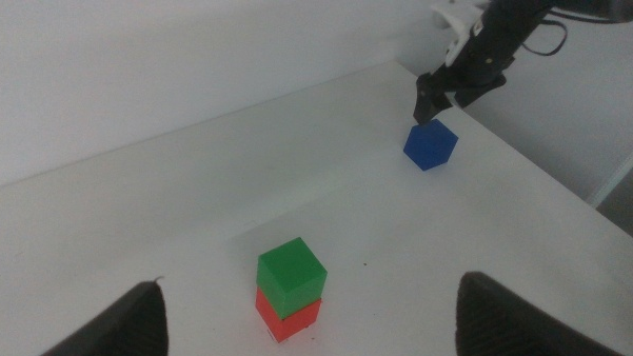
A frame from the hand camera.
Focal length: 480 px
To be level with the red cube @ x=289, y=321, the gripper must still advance 30 centimeters.
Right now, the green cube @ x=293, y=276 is 33 centimeters from the gripper tips.
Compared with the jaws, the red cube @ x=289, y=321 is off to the left.
